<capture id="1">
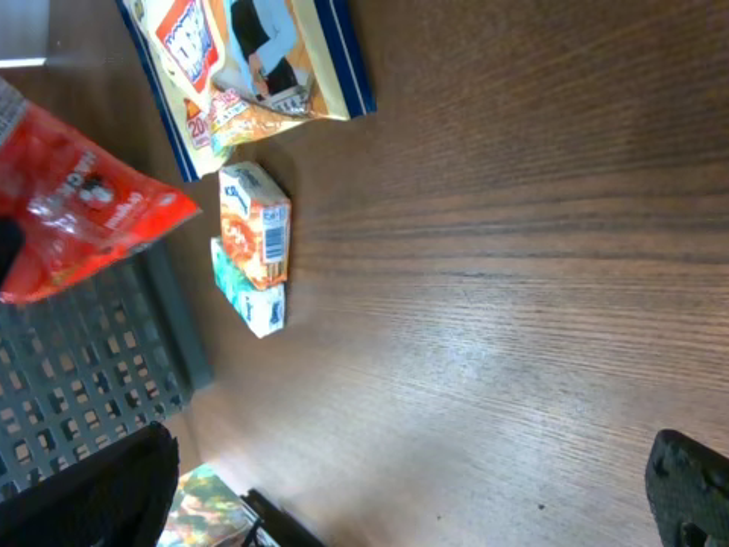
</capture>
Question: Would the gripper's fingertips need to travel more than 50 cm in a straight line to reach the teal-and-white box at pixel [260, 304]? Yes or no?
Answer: No.

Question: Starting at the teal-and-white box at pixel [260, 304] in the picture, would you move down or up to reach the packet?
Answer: Up.

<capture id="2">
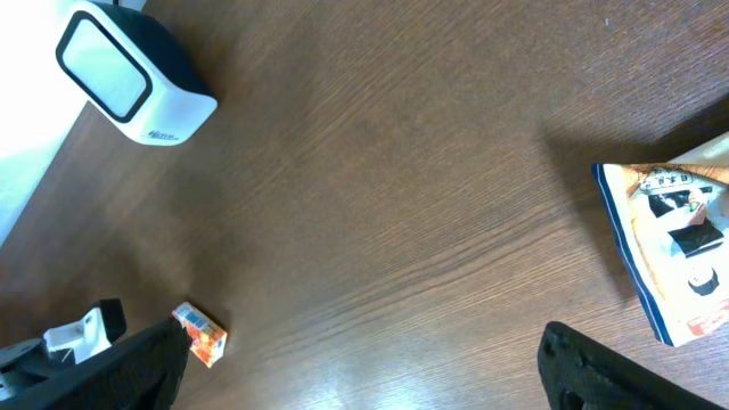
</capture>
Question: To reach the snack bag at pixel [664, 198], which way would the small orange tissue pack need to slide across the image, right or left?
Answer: Right.

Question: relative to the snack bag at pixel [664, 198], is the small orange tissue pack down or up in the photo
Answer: Down.

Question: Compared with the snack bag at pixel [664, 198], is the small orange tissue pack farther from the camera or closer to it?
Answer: Farther.

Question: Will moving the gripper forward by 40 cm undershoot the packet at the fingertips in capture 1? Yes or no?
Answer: No.

